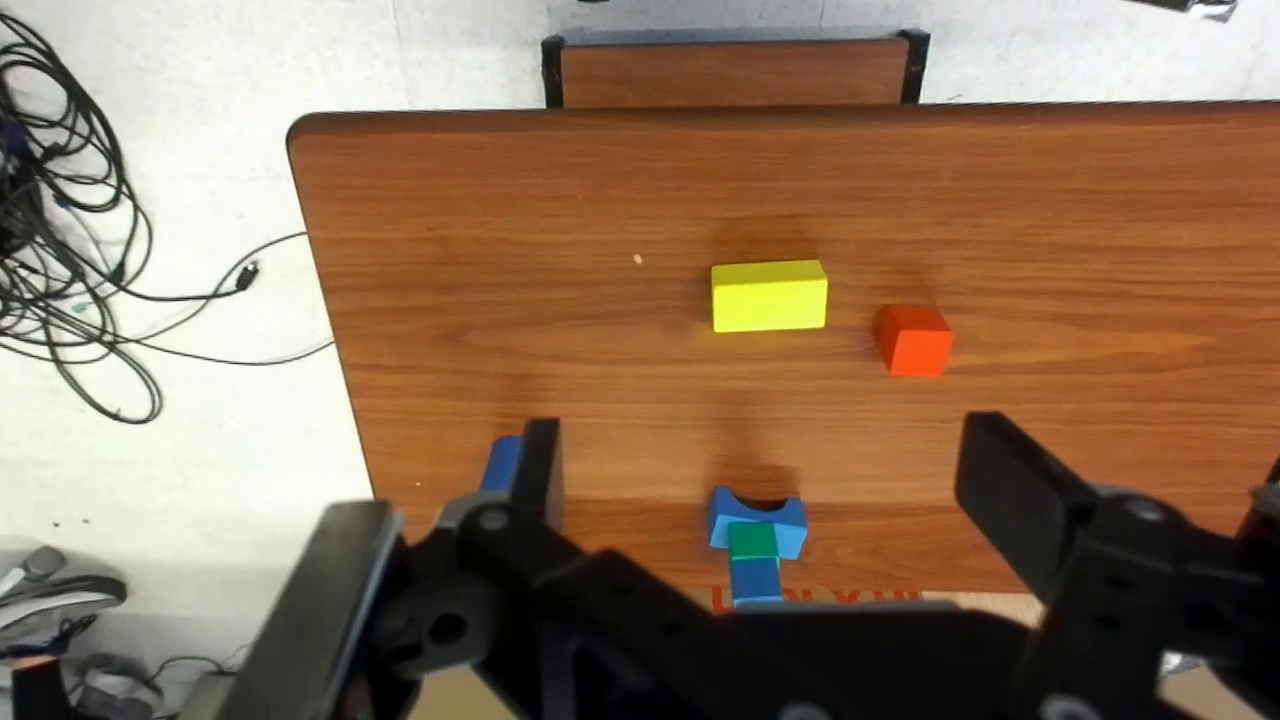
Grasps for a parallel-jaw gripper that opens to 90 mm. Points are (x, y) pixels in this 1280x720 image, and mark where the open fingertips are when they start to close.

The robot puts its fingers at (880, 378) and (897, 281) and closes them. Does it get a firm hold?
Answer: Yes

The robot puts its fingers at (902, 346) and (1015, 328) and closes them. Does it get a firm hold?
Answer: No

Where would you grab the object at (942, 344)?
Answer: [[861, 348], [958, 323]]

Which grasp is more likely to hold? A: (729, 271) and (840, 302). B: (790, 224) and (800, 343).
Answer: B

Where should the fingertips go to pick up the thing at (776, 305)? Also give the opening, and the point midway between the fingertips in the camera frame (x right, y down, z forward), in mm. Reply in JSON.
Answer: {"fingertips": [[691, 301], [844, 274]], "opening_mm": 87, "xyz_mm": [72, -42, 416]}

